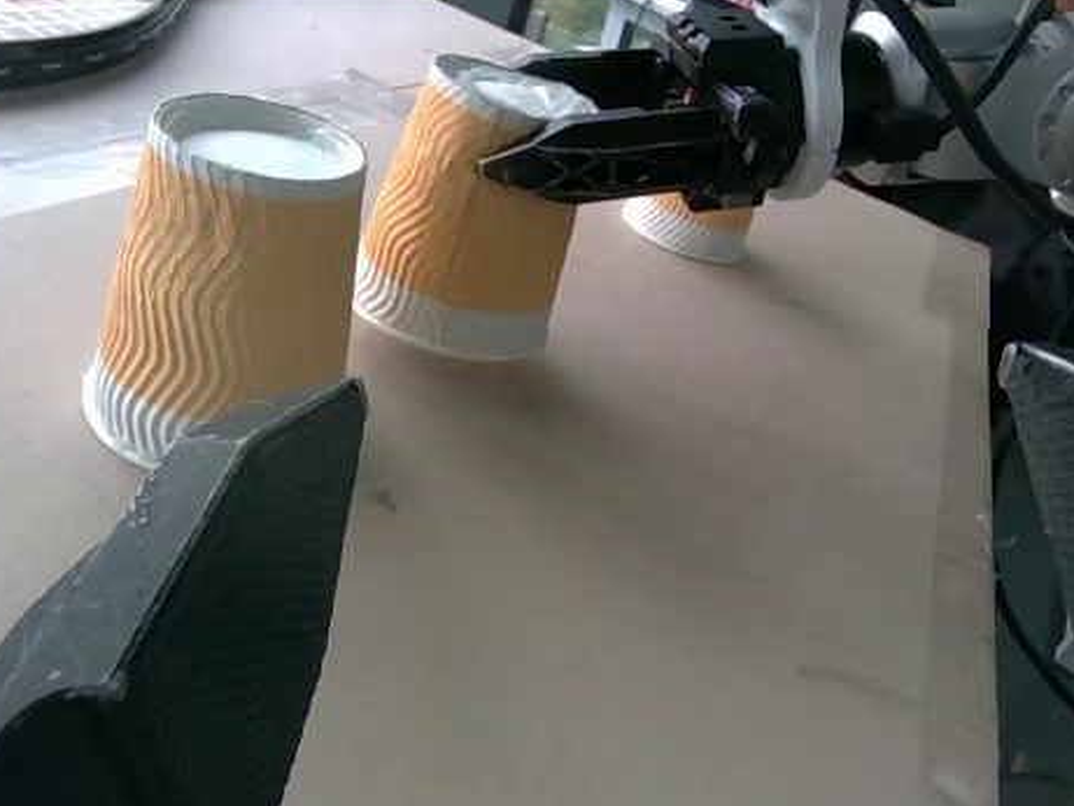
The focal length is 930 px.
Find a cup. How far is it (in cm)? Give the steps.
Location: (224, 313)
Endpoints: (119, 261), (347, 320)
Apparent size = √((347 − 119)² + (320 − 261)²) = 236 px
Real size ≈ 5.7 cm
Distance = focal length × real size ÷ apparent size = 930 × 5.7 ÷ 236 = 22.5 cm
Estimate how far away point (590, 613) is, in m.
0.237
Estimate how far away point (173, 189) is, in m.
0.215
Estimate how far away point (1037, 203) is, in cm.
34.2
